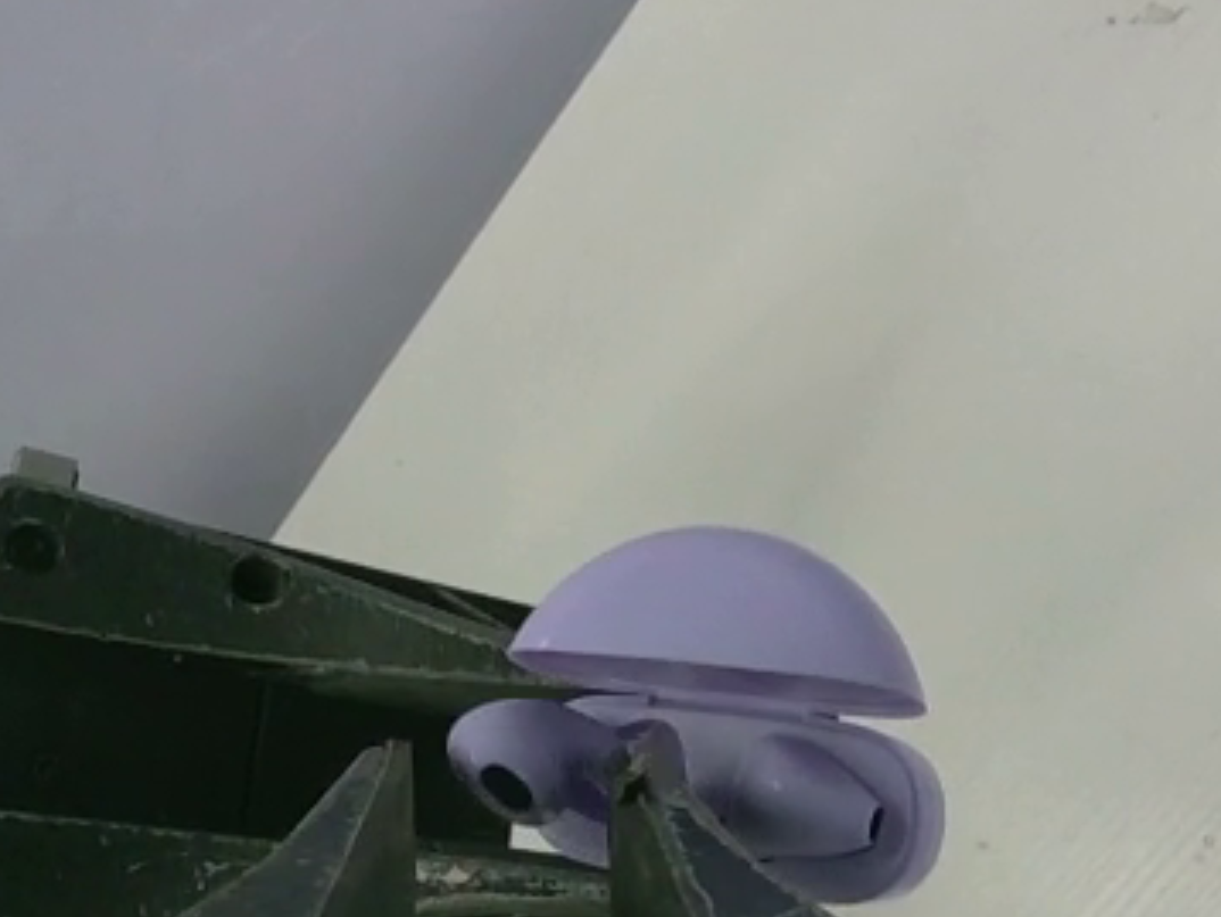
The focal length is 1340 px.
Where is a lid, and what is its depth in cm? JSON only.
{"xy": [690, 608], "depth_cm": 14.2}
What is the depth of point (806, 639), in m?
0.138
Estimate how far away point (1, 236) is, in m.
0.619
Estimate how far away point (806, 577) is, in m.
0.141
